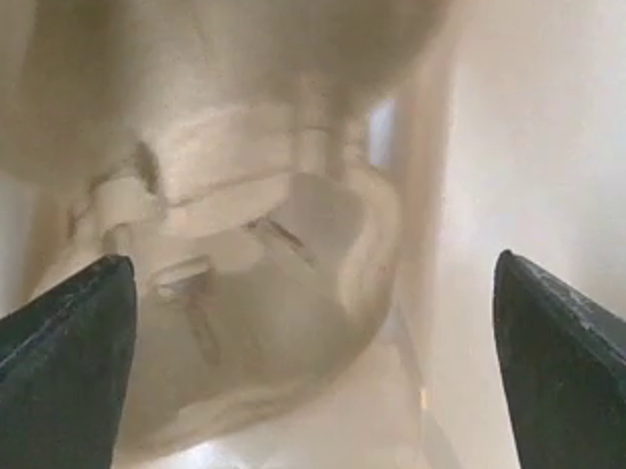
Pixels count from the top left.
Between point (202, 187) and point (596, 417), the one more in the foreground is point (596, 417).
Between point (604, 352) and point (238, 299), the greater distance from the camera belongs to point (238, 299).
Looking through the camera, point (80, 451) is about 11.7 centimetres away.
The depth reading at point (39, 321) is 10.8 centimetres.
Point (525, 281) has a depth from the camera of 12.8 centimetres.
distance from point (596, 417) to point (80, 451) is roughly 7.1 centimetres
